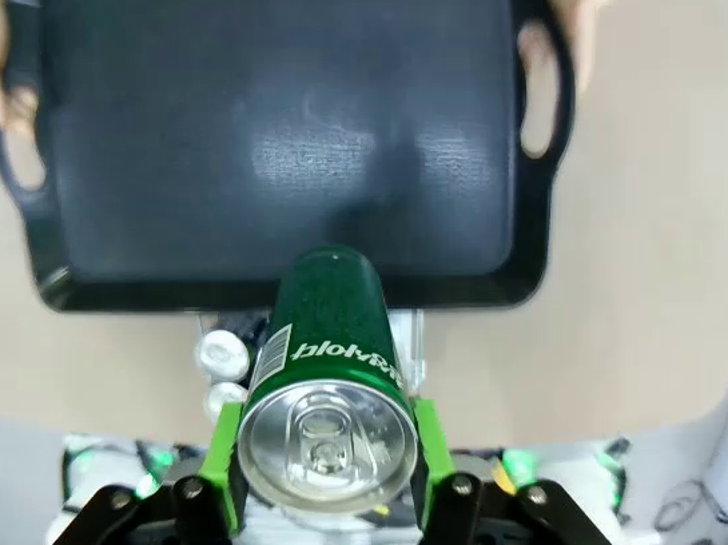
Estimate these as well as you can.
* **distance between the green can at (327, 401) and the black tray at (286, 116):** 239mm
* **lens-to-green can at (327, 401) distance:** 119mm
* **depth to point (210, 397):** 442mm
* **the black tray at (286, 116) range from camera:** 310mm
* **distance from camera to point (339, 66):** 299mm
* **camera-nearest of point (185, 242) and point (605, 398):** point (185, 242)
